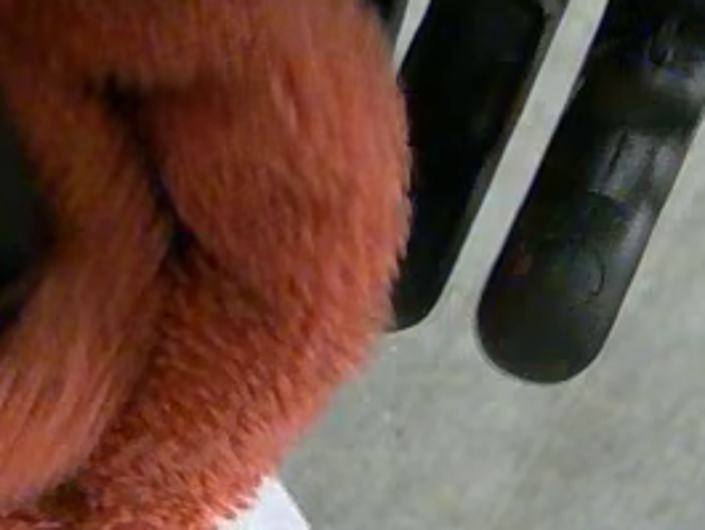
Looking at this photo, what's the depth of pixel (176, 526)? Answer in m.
The camera is 0.106 m from pixel (176, 526).
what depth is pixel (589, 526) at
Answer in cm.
About 93.8 cm from the camera.
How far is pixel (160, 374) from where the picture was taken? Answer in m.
The depth is 0.103 m.
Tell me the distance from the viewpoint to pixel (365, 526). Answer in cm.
I'd say 80.9 cm.
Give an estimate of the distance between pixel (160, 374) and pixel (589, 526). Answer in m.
~0.892 m
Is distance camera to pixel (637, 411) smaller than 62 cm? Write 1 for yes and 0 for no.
0
